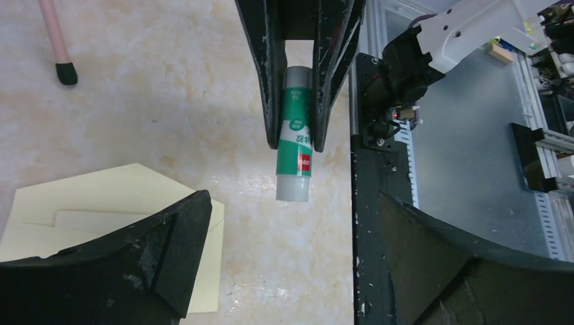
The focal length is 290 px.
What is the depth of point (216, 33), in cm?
46.7
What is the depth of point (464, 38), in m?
0.367
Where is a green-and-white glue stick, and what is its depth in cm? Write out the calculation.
Position in the image: (296, 141)
Endpoints: (291, 201), (300, 66)
Span in the image = √((300 − 291)² + (201 − 66)²) = 135 px
Actual span ≈ 7.2 cm
Depth = focal length × actual span / span in the image = 290 × 7.2 / 135 = 15.5 cm
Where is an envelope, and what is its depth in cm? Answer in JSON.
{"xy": [126, 192], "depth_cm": 34.4}
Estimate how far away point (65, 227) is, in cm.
31.3
